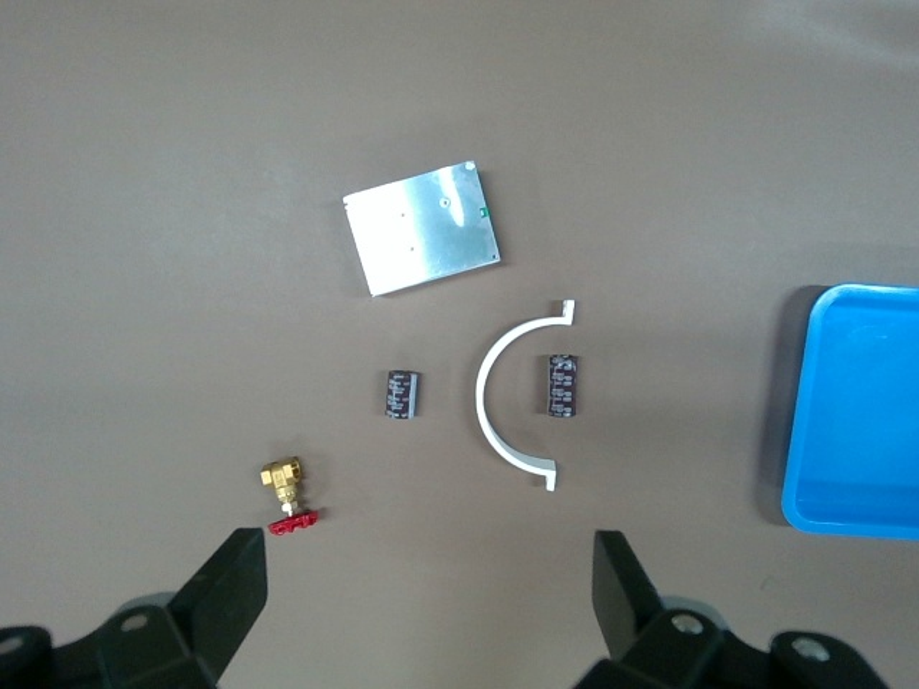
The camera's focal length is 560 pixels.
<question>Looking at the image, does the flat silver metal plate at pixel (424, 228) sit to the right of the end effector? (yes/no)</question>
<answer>no</answer>
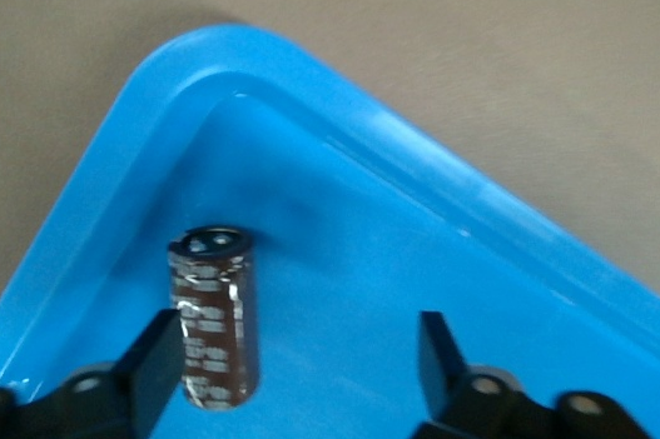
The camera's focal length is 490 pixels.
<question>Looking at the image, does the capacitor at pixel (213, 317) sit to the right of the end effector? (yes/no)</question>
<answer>no</answer>
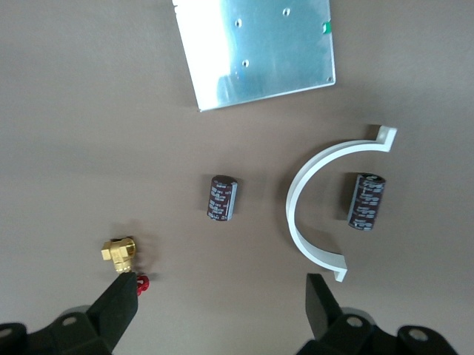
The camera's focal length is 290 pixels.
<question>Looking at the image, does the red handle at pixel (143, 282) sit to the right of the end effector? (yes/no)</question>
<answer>no</answer>
